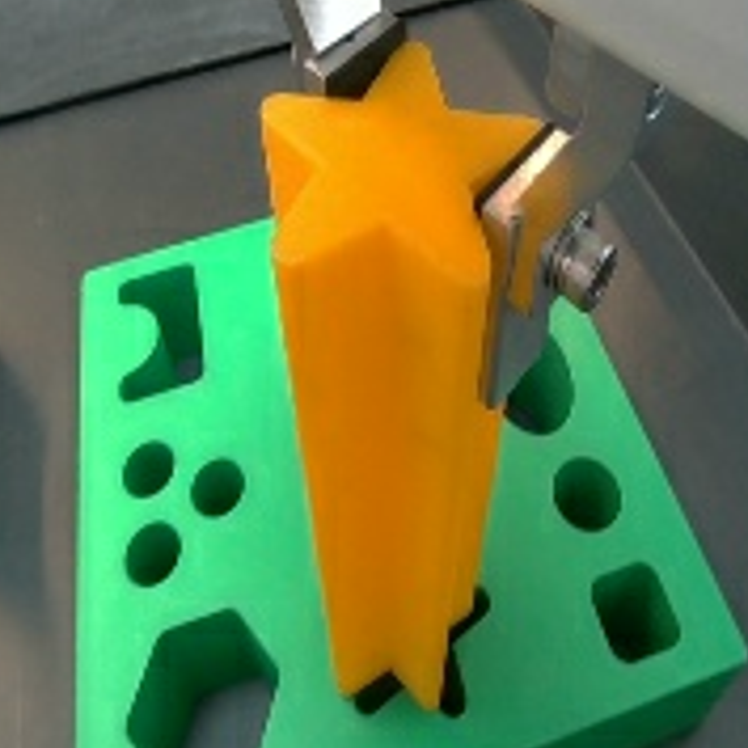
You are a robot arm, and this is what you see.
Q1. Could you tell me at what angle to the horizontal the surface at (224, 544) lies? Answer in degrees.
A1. About 1°

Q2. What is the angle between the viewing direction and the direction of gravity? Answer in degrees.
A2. About 42°

